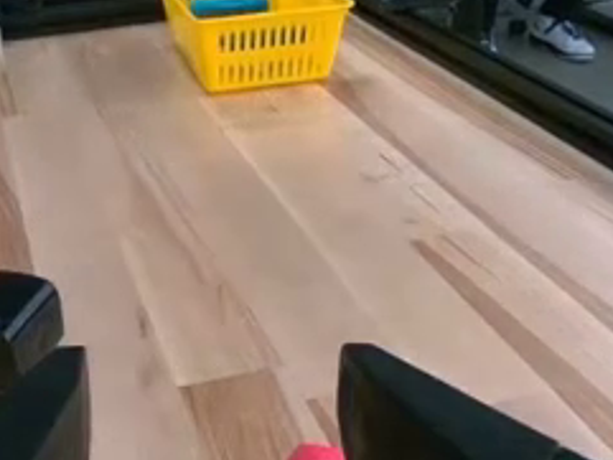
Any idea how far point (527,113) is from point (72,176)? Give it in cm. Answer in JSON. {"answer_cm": 29.9}
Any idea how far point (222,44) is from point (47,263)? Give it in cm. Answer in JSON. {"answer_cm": 24.6}
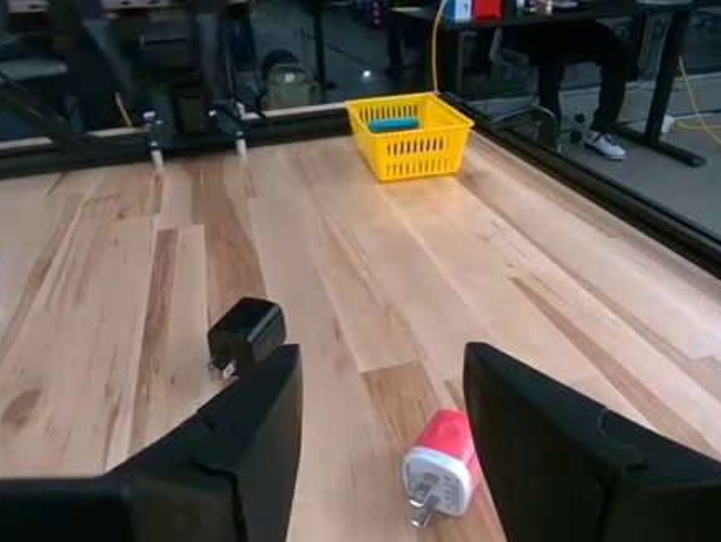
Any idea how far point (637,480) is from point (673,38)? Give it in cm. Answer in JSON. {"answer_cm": 424.0}
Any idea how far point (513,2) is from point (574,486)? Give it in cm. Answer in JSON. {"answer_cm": 321.3}
